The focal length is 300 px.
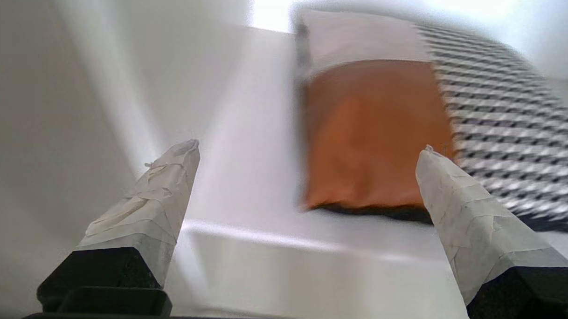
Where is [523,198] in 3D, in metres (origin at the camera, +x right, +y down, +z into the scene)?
(0.274, 0.044, 0.343)

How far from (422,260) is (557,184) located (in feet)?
0.584

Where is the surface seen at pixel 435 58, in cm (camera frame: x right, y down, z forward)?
(23.3, -15.6, 46.8)

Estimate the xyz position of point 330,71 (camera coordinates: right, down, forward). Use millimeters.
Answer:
(67, -129, 442)

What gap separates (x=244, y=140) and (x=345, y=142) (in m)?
0.169

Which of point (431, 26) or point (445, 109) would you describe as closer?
point (445, 109)

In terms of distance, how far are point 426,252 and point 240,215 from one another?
23.8 centimetres

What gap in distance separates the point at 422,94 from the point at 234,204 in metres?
0.285

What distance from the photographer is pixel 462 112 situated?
39.1 cm

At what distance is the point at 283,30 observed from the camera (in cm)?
60.8

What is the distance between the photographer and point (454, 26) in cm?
57.5

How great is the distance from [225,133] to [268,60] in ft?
0.611

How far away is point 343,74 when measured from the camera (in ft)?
1.391

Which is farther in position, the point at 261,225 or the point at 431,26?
the point at 431,26

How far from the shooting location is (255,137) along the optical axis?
457mm

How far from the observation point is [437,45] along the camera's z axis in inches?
19.83

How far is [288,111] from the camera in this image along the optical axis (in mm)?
497

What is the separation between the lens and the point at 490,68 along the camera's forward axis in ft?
1.552

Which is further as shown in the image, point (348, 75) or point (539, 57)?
point (539, 57)

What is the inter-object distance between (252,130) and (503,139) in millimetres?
333

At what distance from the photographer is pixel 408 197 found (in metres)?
0.327
